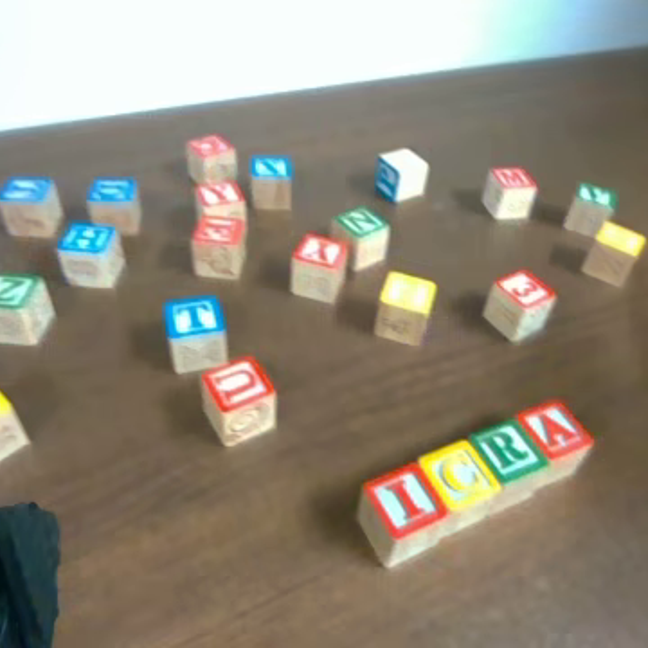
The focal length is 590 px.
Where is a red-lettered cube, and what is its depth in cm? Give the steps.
Position in the image: (404, 512)
Edges: (383, 476), (421, 552)
Apparent size = √((421 − 383)² + (552 − 476)²) = 85 px
Real size ≈ 4.0 cm
Depth = focal length × real size ÷ apparent size = 590 × 4.0 ÷ 85 = 27.8 cm
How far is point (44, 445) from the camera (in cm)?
30.2
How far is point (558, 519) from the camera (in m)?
0.300
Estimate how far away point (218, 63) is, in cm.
58.1
